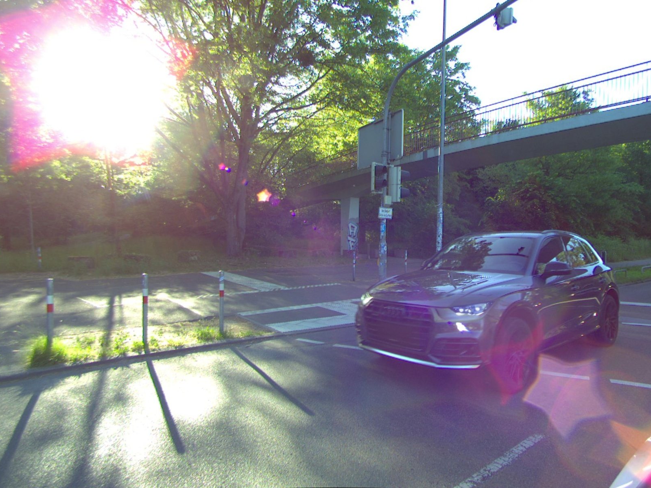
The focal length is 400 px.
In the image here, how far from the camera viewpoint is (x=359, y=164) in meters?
9.96

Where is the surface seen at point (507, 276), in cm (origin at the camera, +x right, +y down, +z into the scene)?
(199, 34, 435)

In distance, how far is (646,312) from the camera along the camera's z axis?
8.32 meters

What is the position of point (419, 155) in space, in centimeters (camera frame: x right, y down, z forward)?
(470, -424, 2005)

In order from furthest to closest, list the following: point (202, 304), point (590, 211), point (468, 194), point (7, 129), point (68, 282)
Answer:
point (468, 194), point (590, 211), point (7, 129), point (68, 282), point (202, 304)

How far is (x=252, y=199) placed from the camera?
20.9m

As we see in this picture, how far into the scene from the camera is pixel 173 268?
1557cm

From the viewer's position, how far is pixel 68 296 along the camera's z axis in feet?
31.3

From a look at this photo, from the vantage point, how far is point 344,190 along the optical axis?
26.8 meters

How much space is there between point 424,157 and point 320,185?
8647mm

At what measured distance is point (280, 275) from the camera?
13792 mm

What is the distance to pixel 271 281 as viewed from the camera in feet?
40.7

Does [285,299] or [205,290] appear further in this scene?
[205,290]

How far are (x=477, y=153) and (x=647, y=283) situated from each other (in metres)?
8.28

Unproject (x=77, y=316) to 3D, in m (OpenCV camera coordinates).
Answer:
(-4.46, 1.26, 7.42)

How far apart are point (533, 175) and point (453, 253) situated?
65.7ft

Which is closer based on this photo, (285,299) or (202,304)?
(202,304)

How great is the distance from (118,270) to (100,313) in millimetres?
6805

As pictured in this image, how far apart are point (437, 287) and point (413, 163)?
17667 mm

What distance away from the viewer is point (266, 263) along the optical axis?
57.0 feet

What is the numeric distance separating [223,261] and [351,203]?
440 inches

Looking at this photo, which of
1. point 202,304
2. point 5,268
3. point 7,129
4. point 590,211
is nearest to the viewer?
point 202,304
